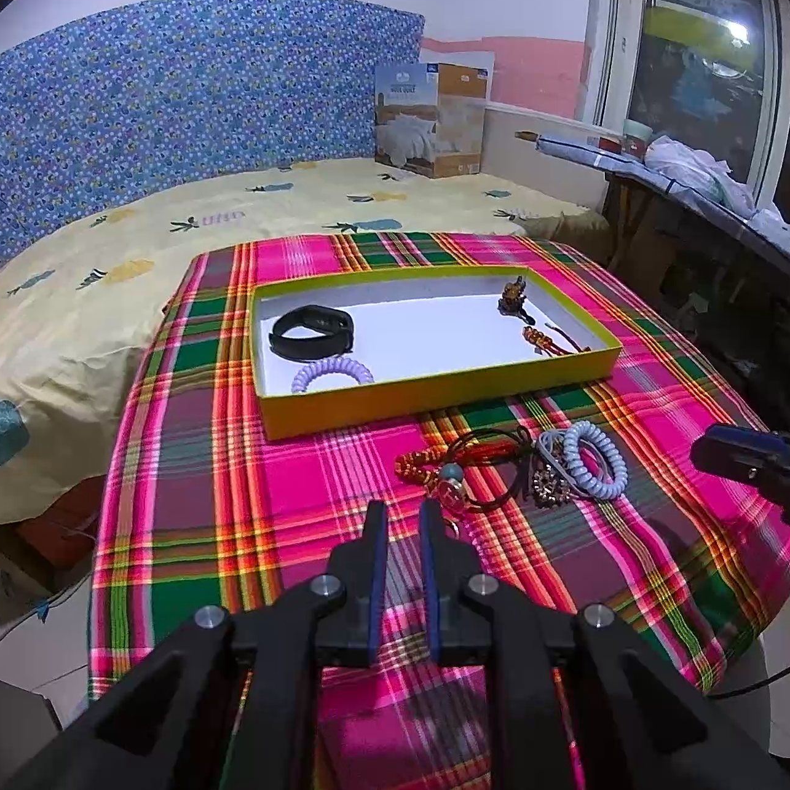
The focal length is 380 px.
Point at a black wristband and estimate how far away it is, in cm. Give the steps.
Position in the image: (336, 327)
Edges: (269, 341), (352, 324)
Size in pixels = sqrt((352 - 269)^2 + (341 - 324)^2) = 85 px
True size: about 6.4 cm
Distance = focal length * true size / size in pixels = 380 * 6.4 / 85 = 28.6 cm
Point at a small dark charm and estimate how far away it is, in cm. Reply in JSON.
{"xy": [514, 294], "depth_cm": 33.5}
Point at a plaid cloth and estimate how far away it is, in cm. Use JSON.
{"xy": [213, 513], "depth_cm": 17.7}
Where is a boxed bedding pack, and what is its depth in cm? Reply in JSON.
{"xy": [428, 106], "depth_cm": 110.3}
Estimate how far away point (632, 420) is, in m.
0.259
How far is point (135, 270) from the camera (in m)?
0.554
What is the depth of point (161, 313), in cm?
44.3
